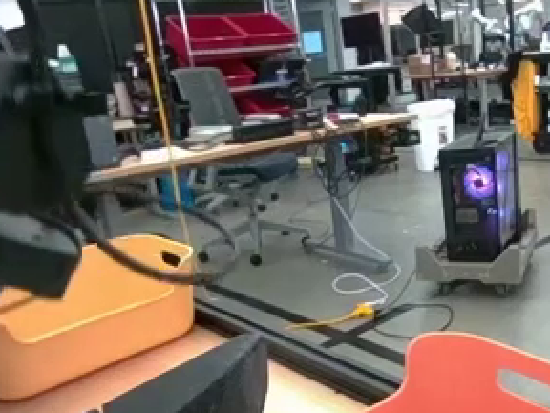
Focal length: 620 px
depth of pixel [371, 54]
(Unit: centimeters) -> 490 centimeters
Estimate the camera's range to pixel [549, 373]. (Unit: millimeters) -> 303 millimeters
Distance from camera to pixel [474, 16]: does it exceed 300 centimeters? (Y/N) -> Y
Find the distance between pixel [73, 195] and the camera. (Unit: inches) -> 14 inches
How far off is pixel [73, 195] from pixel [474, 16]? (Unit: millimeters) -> 4917 millimeters
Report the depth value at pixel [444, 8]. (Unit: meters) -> 4.78 meters
